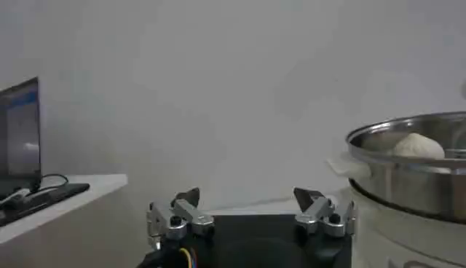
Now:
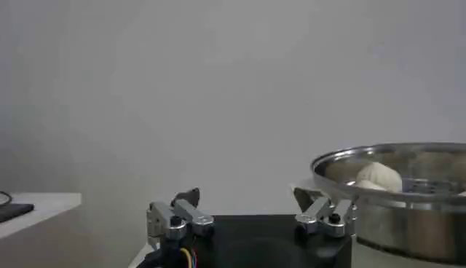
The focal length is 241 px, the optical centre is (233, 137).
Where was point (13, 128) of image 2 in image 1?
[61, 119]
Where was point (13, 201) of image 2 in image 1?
[70, 182]
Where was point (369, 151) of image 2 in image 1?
[408, 123]
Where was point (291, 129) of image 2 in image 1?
[322, 105]
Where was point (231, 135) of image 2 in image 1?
[261, 115]
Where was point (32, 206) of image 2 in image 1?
[88, 185]
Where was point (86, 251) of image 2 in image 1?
[131, 228]
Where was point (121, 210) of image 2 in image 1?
[160, 190]
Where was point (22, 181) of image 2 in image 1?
[73, 166]
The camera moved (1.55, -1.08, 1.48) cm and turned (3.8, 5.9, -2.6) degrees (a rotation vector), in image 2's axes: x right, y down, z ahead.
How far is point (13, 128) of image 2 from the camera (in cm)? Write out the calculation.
In image 1: (61, 119)
Lens distortion: small
Without the rotation = (61, 119) rotated by (-3.8, -5.9, 2.6) degrees = (22, 125)
Disparity in x = 22 - 13 = 9 px, too small to triangulate
Depth: about 74.8 cm
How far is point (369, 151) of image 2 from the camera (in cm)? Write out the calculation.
In image 1: (408, 123)
Lens distortion: small
Without the rotation = (408, 123) rotated by (-3.8, -5.9, 2.6) degrees = (373, 146)
Disparity in y = 146 - 151 = -5 px, too small to triangulate
Depth: about 49.0 cm
